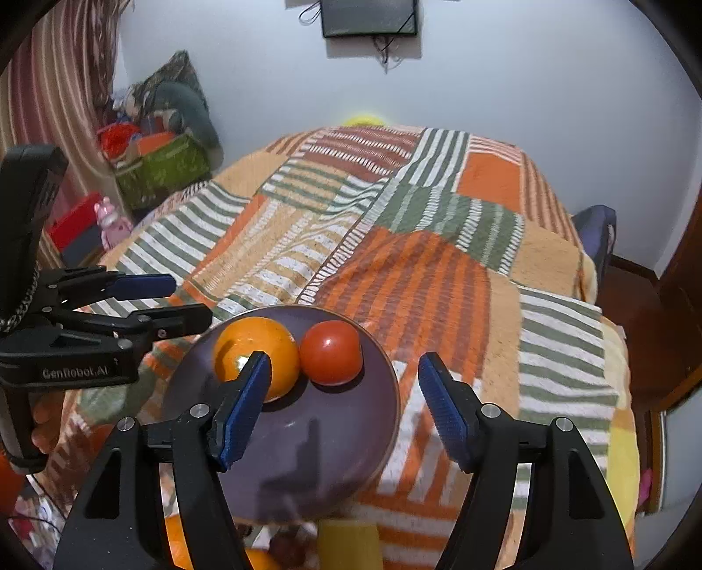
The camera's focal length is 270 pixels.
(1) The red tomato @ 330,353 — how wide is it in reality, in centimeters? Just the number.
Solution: 4.5
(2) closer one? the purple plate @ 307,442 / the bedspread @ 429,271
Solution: purple plate
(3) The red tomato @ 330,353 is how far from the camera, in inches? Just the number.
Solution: 7.3
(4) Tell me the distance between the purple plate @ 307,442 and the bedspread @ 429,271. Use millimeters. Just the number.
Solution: 218
